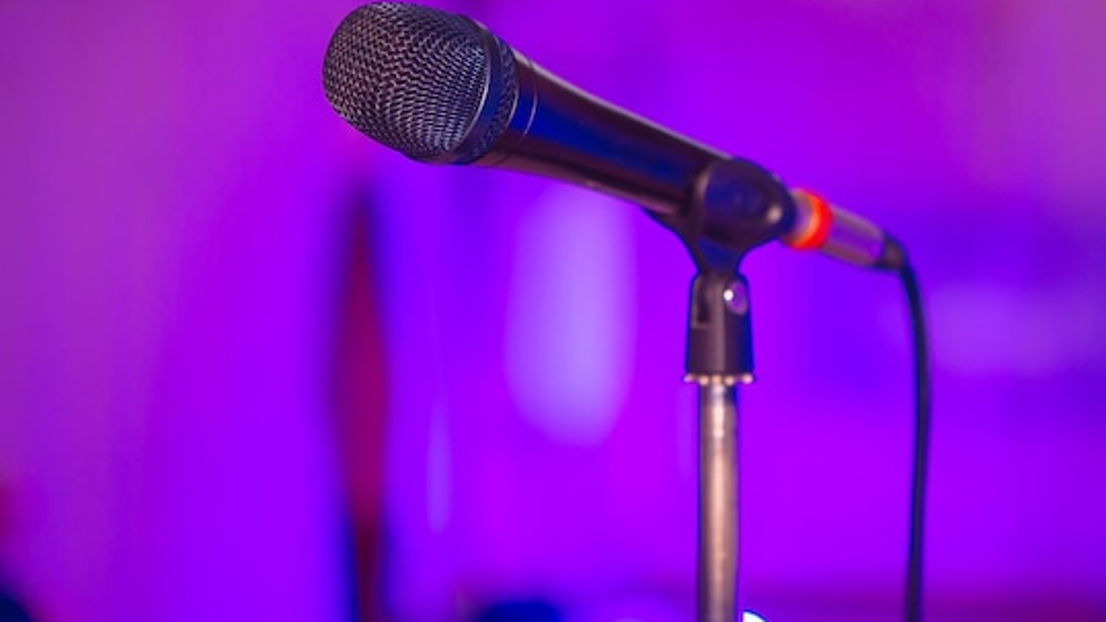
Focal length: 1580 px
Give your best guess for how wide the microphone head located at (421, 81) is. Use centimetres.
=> approx. 4.5 centimetres
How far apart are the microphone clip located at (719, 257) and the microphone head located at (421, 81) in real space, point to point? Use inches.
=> approx. 5.8 inches
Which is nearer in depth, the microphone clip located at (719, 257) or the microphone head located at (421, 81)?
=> the microphone head
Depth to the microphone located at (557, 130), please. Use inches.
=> approx. 20.7 inches
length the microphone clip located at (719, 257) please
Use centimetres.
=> approx. 8.3 centimetres
